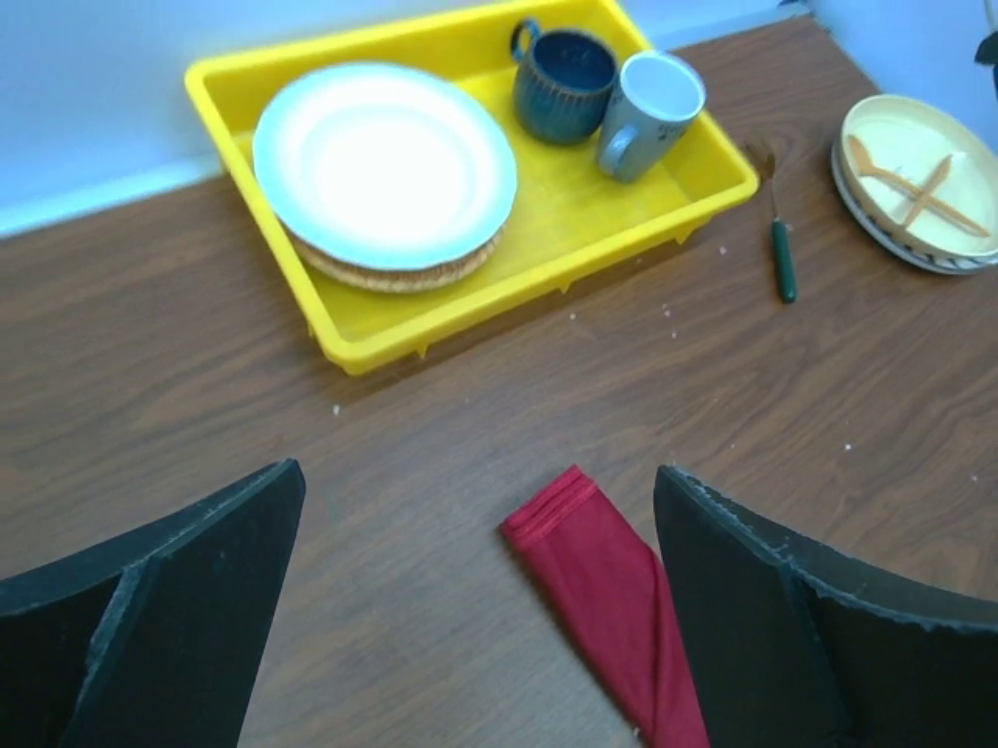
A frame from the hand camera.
What distance is the pale mug at [660, 94] from the robot's fingertips, in cm? No need to be exact. Just the number.
44

Would you say the red napkin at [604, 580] is left or right of the gripper?
right

fingertips to the red napkin, forward component along the tool axis only, in cm? No need to be exact. Just the number.
8

